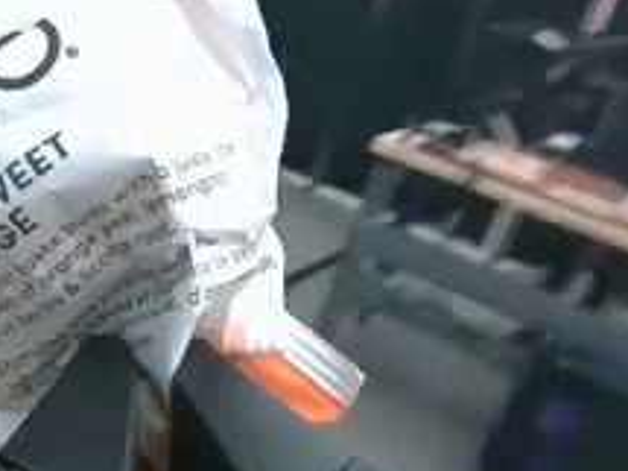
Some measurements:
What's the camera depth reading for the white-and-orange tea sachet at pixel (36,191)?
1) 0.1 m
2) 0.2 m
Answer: 1) 0.1 m
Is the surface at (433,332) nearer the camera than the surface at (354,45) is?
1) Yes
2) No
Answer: 1) Yes
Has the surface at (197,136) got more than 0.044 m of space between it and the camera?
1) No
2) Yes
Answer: 2) Yes
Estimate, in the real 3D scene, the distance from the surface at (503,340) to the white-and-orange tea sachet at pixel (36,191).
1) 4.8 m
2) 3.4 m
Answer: 2) 3.4 m
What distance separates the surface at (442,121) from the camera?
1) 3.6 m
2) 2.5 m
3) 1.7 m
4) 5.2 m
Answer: 1) 3.6 m
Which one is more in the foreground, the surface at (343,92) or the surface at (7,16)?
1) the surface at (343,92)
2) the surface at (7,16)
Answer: 2) the surface at (7,16)
